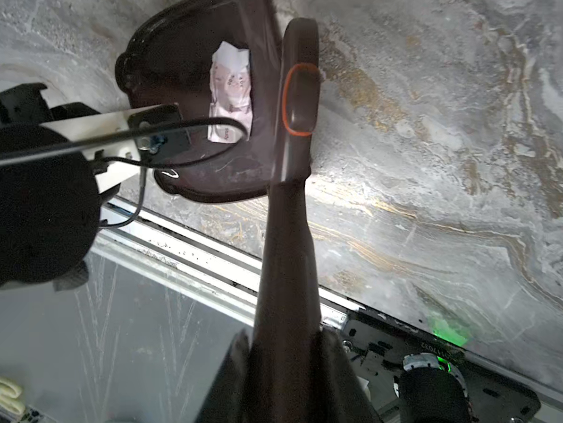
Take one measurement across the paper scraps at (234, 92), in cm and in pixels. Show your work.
Physical size ≈ 3.6 cm
Opposite edges: (211, 91), (250, 93)
Size in the image = sqrt((250 - 211)^2 + (93 - 91)^2) = 39 px
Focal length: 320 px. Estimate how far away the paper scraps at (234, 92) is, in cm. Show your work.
Distance = focal length * physical size / size in the image = 320 * 3.6 / 39 = 29.5 cm
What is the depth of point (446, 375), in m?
0.314
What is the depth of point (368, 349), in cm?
8.5
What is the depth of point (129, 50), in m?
0.276
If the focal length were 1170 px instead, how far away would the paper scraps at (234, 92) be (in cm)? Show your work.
Distance = focal length * physical size / size in the image = 1170 * 3.6 / 39 = 108.0 cm
